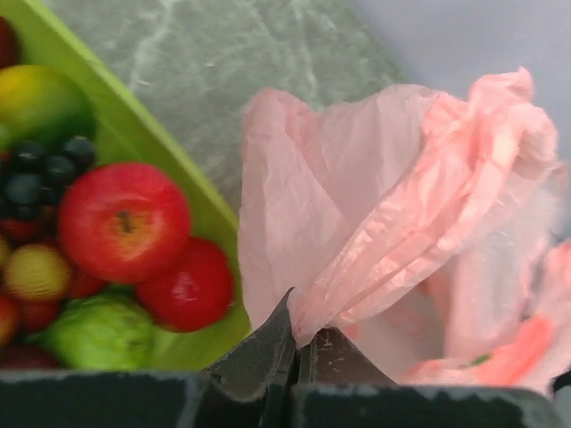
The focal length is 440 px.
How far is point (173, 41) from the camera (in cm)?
44.7
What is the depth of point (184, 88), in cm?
43.9
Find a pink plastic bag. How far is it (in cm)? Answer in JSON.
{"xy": [445, 228], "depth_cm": 9.4}
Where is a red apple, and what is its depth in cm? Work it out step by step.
Pixel: (124, 223)
Endpoints: (124, 162), (124, 282)
Span in pixels = 282 - 162 = 120 px
True span ≈ 7.3 cm
Distance = focal length × true span / span in pixels = 440 × 7.3 / 120 = 26.8 cm
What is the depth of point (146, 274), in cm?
27.7
